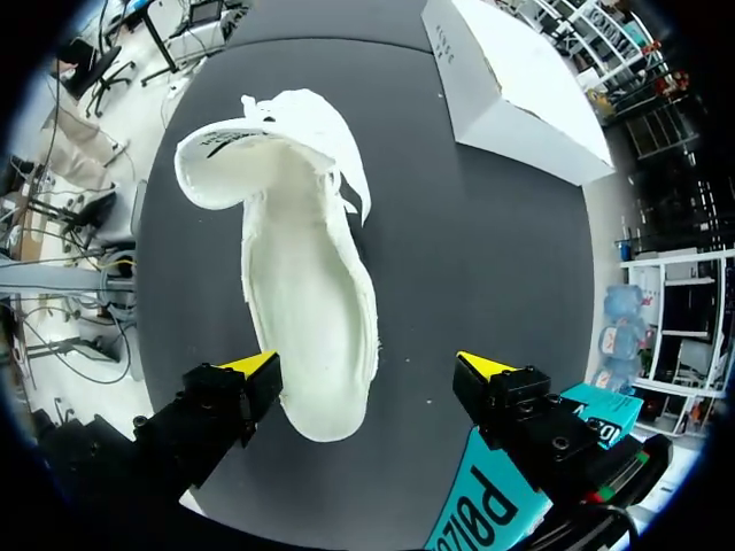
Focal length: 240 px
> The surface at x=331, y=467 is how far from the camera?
214 mm.
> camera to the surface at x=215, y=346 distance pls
204 mm.
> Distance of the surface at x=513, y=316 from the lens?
262 mm.
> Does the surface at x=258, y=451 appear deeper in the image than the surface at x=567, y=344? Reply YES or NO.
NO.
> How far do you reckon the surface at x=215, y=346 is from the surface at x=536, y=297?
390 mm.
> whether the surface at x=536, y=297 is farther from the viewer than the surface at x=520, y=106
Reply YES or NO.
YES.
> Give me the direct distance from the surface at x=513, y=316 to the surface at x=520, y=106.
245 mm.
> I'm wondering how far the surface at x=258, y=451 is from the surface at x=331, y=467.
87 mm.
